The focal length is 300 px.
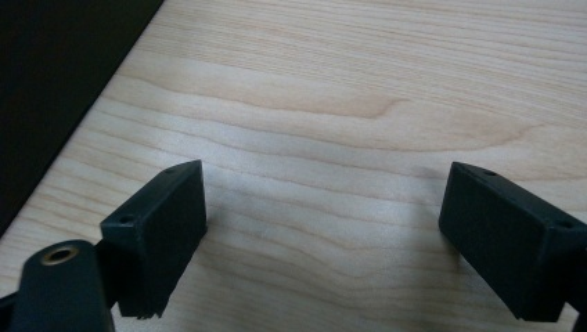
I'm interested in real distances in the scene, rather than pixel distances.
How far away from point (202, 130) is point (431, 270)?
9.5 cm

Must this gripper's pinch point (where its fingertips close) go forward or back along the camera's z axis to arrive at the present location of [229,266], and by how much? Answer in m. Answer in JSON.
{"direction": "back", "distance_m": 0.017}

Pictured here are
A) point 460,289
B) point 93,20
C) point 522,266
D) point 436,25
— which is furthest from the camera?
point 436,25

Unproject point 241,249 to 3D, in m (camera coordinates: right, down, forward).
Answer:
(-0.016, 0.027, 0.098)

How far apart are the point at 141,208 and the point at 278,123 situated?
0.068 metres

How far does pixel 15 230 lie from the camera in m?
0.101

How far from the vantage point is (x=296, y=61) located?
0.136 meters

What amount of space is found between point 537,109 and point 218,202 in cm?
13.1

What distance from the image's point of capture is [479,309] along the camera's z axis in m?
0.088

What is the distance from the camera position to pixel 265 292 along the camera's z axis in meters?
0.091

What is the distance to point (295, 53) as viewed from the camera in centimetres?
13.8

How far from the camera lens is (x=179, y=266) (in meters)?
0.075

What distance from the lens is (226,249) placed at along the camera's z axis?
0.098 m

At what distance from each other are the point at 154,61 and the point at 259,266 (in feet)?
0.344

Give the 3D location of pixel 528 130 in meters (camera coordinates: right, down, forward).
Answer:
(0.092, -0.014, 0.116)

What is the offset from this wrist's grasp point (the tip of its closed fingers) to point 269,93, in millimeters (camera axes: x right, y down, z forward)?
(-19, -39, 15)

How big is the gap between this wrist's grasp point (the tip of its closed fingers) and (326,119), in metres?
0.029

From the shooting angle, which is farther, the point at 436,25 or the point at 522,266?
the point at 436,25

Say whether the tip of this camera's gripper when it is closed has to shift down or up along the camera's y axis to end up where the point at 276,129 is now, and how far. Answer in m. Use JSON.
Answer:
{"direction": "up", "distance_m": 0.023}

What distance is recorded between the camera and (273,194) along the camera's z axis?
10.6 centimetres

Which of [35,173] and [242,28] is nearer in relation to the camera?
[35,173]

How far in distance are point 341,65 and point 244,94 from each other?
1.78 inches

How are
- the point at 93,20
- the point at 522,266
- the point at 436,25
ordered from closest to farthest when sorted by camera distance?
the point at 522,266 → the point at 93,20 → the point at 436,25

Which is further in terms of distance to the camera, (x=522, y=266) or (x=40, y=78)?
(x=40, y=78)

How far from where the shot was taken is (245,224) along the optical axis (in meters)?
0.101

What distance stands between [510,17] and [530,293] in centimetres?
14.4

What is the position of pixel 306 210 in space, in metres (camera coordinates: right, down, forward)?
(0.005, 0.015, 0.103)
